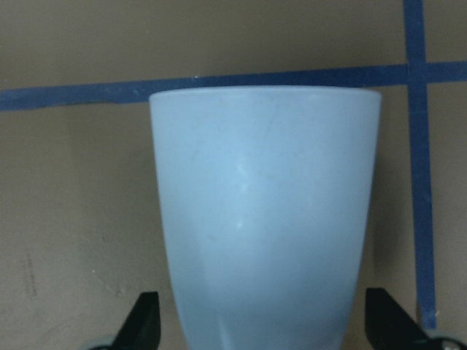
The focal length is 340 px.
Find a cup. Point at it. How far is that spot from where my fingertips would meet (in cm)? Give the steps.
Where the fingertips would meet: at (260, 298), depth: about 16.0 cm
Cup: at (265, 167), depth: about 9.5 cm
Ahead = object depth - fingertip depth = 9.5 - 16.0 = -6.5 cm
Right of the fingertips: about -0.4 cm
Down from the fingertips: about -6.0 cm
Total distance = sqrt(ahead^2 + right^2 + down^2) = sqrt((-6.5)^2 + (-0.4)^2 + (-6.0)^2) = 8.9 cm
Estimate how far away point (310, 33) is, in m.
0.160
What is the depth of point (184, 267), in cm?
11.1
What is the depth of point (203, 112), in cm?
9.6
